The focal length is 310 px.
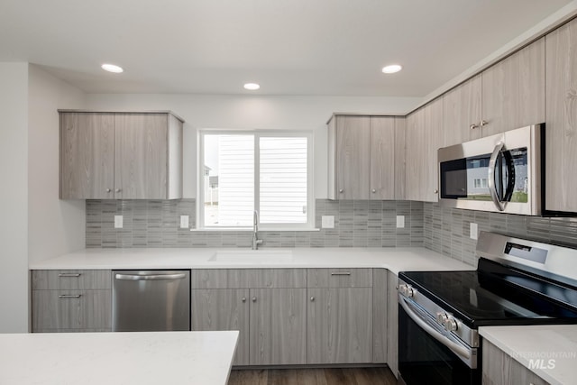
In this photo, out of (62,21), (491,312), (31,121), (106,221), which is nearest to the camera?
(491,312)

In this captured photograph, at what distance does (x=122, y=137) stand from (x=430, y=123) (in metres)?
2.51

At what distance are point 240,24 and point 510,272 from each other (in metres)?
2.08

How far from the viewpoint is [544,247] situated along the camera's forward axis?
153 cm

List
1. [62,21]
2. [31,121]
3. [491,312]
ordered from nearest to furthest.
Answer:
[491,312] → [62,21] → [31,121]

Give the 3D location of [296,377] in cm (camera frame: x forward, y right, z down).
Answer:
(233, 6, 141)

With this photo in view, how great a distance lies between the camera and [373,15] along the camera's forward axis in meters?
1.64

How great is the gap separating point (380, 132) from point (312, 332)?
1.76 metres

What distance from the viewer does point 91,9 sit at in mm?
1600

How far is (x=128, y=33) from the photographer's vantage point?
184cm

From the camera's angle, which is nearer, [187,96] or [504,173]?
[504,173]

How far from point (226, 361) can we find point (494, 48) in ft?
7.89

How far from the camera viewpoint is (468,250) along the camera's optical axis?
2332mm

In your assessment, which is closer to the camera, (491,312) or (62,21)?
(491,312)

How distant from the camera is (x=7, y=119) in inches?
87.4

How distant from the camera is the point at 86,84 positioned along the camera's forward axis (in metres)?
2.71

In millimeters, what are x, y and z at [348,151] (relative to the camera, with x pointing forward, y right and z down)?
(2701, 530, -366)

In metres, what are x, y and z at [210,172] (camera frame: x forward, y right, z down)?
(3.08, -0.78, -0.20)

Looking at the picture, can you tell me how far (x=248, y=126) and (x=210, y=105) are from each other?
418 mm

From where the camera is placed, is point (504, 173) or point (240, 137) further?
point (240, 137)

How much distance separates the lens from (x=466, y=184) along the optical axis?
1.78 meters

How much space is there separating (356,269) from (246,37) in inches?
71.0

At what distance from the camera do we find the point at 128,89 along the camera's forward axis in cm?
283
